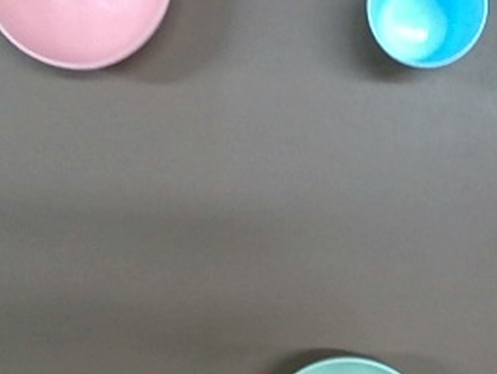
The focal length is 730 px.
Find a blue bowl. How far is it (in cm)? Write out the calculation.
Position in the image: (425, 2)
Edges: (367, 5), (486, 5)
Apparent size = 486 - 367 = 119 px
Real size: about 7.9 cm
Distance = focal length * real size / apparent size = 730 * 7.9 / 119 = 48.5 cm
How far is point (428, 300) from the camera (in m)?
0.564
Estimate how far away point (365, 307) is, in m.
0.566
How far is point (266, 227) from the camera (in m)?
0.557
